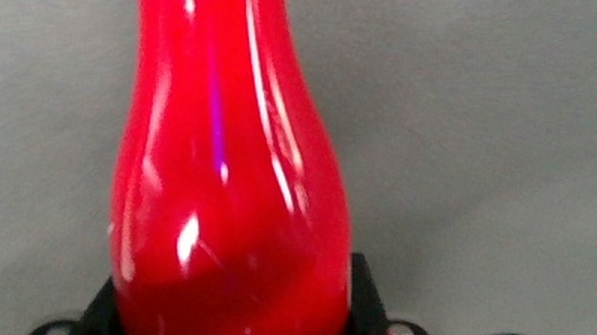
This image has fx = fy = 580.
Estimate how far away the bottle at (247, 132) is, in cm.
11.4
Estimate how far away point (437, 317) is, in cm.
19.0
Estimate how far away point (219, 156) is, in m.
0.103
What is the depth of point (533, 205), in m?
0.180
